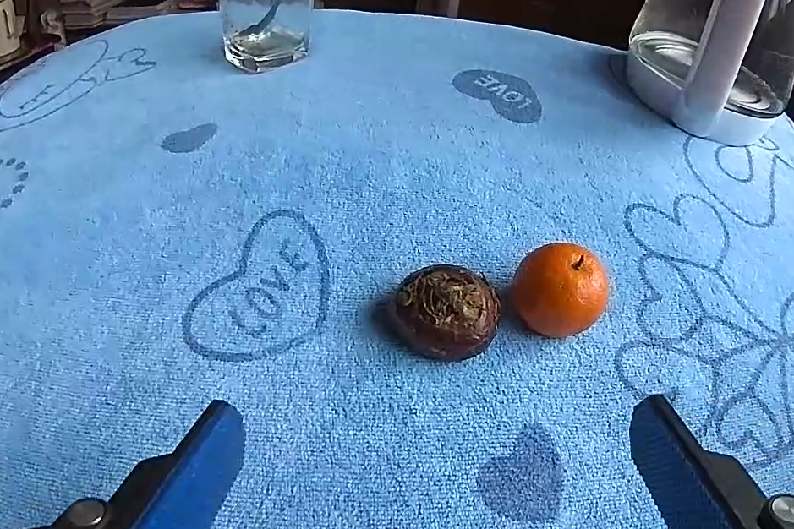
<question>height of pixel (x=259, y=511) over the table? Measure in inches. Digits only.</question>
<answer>0.0</answer>
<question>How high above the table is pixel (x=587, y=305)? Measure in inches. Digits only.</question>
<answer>0.8</answer>
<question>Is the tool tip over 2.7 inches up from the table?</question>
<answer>No</answer>
